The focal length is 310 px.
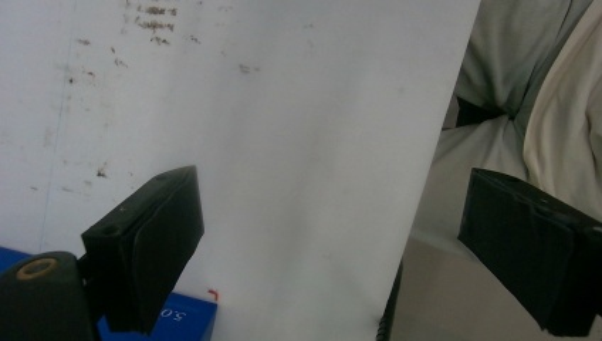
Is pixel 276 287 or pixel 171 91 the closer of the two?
pixel 171 91

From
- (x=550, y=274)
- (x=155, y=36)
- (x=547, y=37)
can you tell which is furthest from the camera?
(x=547, y=37)

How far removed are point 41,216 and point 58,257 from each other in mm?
255

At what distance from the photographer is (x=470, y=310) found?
968mm

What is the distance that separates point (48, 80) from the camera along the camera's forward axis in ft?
0.79

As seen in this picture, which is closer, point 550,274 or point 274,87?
point 550,274

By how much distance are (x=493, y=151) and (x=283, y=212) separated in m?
0.30

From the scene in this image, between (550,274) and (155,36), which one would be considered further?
(155,36)

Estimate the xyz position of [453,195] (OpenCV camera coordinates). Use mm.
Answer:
(188, 30, 379)

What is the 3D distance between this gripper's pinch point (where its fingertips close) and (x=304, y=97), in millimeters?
144

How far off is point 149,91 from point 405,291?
0.96m

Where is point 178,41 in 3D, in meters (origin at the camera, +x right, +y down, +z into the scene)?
(-0.095, -0.100, 0.237)

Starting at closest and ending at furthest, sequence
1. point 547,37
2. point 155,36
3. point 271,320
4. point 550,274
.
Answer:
point 550,274
point 155,36
point 271,320
point 547,37

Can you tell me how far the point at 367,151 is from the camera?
0.25 metres

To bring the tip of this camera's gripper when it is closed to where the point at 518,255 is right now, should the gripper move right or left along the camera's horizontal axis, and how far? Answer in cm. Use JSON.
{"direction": "right", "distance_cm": 4.2}

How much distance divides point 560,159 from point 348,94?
0.901 feet

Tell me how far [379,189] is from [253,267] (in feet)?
0.41

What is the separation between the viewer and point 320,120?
24.4 cm

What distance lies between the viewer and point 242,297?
263 mm

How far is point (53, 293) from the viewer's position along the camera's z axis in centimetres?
5.4

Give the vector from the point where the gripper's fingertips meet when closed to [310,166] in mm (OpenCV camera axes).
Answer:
(-3, -11, 135)

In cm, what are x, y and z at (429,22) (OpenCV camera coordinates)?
(9.8, -11.4, 23.5)

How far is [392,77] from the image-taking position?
0.24 meters

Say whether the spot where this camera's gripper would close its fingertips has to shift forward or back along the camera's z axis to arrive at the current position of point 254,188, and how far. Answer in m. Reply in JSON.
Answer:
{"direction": "forward", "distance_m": 0.137}

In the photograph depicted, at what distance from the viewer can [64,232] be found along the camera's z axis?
0.839ft

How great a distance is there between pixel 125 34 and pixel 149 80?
38 mm

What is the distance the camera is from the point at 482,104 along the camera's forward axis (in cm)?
43.8
